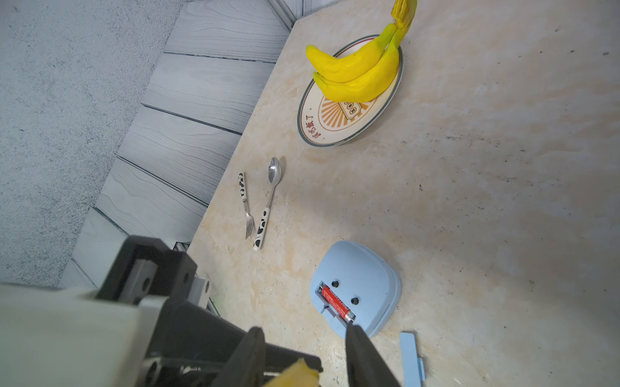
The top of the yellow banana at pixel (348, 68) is 75 millimeters above the table.
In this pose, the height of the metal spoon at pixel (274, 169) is 16 millimeters.
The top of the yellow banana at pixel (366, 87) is 49 millimeters above the table.
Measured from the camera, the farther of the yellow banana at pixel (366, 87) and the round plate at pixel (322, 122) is the round plate.
